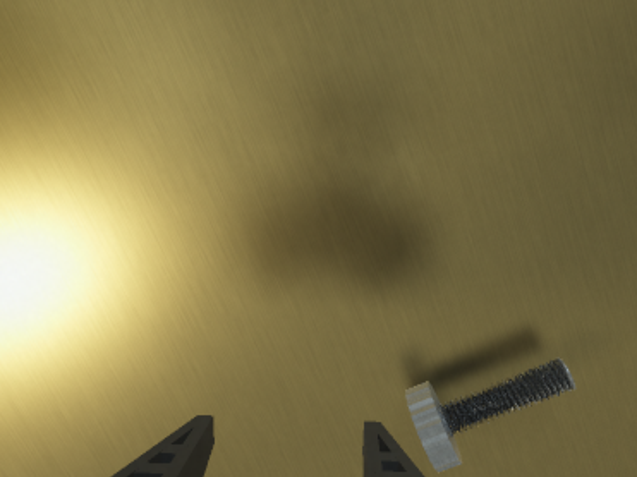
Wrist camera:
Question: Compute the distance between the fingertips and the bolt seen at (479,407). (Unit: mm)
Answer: roughly 60 millimeters

